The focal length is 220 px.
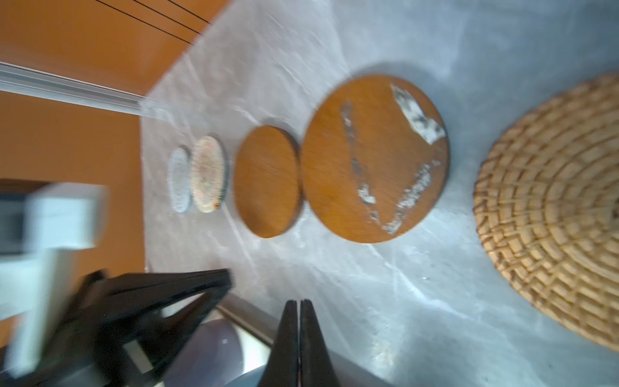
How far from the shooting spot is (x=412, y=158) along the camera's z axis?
130mm

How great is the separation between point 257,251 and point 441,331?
183mm

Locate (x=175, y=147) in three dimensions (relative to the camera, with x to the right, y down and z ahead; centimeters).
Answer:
(-24.2, -7.1, 41.6)

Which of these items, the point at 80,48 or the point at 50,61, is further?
the point at 50,61

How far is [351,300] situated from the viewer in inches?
6.78

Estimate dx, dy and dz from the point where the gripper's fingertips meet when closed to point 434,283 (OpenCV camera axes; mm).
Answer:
(83, 5, 39)

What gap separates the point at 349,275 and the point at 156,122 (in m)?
0.520

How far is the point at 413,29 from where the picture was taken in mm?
139

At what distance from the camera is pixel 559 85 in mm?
99

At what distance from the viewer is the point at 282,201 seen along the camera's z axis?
0.206 m

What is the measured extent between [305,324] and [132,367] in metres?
0.136

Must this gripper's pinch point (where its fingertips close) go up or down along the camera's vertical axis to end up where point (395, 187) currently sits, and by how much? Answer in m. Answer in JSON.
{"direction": "up", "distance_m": 0.050}

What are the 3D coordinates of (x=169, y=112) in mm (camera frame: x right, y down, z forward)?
(-265, -140, 435)

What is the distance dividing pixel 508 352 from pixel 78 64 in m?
0.742

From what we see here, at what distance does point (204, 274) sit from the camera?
174 millimetres

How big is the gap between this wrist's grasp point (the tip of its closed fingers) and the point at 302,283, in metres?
0.118

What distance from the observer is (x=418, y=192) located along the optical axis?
0.128 meters

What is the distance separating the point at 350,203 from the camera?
0.158 m

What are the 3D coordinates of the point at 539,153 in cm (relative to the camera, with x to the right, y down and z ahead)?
(11.0, -1.4, 10.0)

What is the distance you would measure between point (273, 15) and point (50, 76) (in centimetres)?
59.5

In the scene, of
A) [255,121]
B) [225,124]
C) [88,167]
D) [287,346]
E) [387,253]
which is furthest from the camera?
[88,167]

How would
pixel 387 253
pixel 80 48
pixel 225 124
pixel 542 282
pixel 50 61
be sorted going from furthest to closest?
pixel 50 61, pixel 80 48, pixel 225 124, pixel 387 253, pixel 542 282

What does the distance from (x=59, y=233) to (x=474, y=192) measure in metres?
0.219

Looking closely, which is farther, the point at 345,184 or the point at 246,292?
the point at 246,292

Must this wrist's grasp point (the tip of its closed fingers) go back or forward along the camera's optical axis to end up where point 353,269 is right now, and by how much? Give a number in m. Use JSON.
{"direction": "forward", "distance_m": 0.076}

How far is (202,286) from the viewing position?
0.168m

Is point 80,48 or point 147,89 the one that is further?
point 147,89
